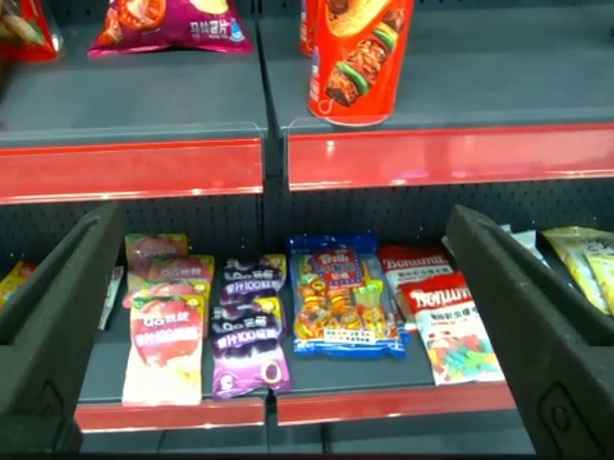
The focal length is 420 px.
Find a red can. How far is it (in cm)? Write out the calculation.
Position in the image: (361, 30)
Opposite edges: (312, 56), (400, 64)
Span in the image = √((400 - 312)² + (64 - 56)²) = 88 px
Physical span ≈ 6.0 cm
Depth = focal length × physical span / span in the image = 420 × 6.0 / 88 = 28.6 cm
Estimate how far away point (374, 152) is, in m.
0.29
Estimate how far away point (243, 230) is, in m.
0.76
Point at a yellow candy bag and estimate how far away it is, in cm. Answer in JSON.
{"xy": [580, 243], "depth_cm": 76.7}
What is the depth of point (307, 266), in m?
0.70
